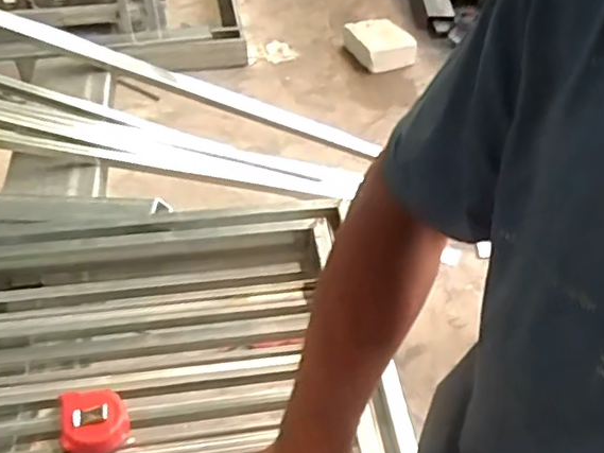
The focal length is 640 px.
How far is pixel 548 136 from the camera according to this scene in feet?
0.930

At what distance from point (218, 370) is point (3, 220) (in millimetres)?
477

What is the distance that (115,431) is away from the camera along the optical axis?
664 millimetres

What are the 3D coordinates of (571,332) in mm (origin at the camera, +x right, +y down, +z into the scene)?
(115, 45, 259)

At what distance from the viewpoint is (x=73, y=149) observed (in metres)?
1.157

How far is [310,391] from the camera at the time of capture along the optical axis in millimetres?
488

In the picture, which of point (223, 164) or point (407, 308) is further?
point (223, 164)

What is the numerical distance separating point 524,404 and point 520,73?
0.156 metres

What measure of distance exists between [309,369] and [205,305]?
37.1 centimetres

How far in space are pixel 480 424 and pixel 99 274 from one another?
648 mm

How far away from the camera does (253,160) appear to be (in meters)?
1.302

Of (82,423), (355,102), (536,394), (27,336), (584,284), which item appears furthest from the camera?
(355,102)

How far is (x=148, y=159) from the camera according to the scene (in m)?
1.195

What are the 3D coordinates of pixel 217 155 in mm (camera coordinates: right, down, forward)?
(-159, -127, 1277)

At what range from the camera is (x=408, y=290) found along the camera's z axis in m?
0.464

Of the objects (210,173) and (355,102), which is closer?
(210,173)

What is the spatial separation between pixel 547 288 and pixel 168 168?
3.286 ft

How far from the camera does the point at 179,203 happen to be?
1.215m

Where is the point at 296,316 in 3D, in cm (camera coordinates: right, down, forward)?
(-0.6, 11.9, 81.3)

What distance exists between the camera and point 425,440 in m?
0.488

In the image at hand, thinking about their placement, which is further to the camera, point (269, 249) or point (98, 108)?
point (98, 108)

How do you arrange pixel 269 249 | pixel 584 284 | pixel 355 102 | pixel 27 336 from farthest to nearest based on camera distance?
pixel 355 102 > pixel 269 249 > pixel 27 336 > pixel 584 284

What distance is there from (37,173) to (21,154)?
0.038 m
